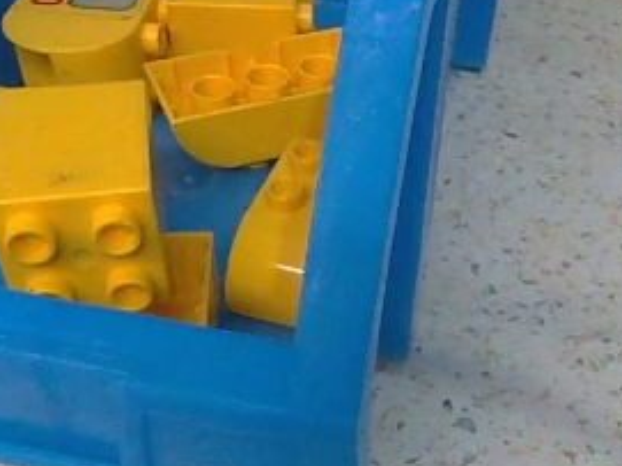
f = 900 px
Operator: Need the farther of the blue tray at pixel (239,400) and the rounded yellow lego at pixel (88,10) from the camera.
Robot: rounded yellow lego
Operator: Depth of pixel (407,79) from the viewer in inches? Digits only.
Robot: 5.1
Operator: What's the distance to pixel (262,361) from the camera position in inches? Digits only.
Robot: 5.6
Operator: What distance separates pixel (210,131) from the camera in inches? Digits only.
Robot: 10.1
